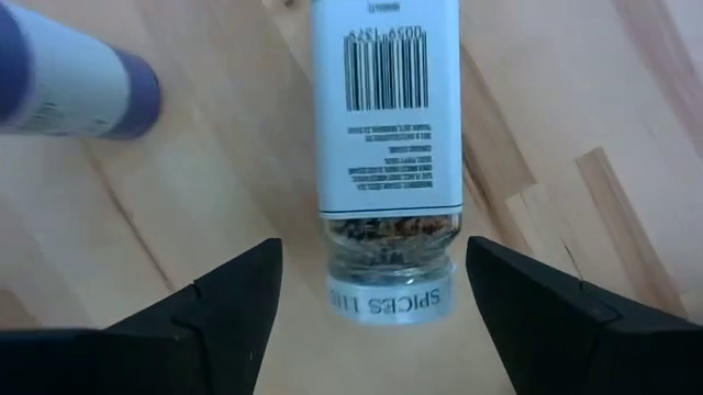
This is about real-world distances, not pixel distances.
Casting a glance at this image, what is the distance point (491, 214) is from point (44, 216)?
189 mm

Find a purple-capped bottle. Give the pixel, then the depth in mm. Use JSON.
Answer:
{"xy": [66, 88], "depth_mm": 96}

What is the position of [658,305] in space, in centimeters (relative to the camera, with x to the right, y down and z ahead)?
(13.1, 4.7, 15.0)

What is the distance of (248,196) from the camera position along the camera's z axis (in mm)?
148

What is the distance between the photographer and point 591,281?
14.9cm

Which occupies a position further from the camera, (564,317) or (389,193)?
(389,193)

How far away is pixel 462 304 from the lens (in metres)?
0.151

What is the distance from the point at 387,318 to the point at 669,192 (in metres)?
0.132

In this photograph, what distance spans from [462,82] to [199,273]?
5.29 inches

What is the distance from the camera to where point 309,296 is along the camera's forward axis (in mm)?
153

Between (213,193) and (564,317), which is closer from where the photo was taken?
(564,317)

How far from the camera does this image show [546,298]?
71 mm

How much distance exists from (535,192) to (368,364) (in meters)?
0.102

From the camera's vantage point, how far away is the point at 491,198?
14.5 centimetres

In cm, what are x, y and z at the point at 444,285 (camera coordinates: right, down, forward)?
(2.7, 2.6, 10.3)

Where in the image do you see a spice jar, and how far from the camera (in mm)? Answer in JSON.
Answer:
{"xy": [387, 143], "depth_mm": 98}

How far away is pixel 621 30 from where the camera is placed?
0.136m

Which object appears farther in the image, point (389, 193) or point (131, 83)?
point (131, 83)

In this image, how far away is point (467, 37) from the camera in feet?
0.450
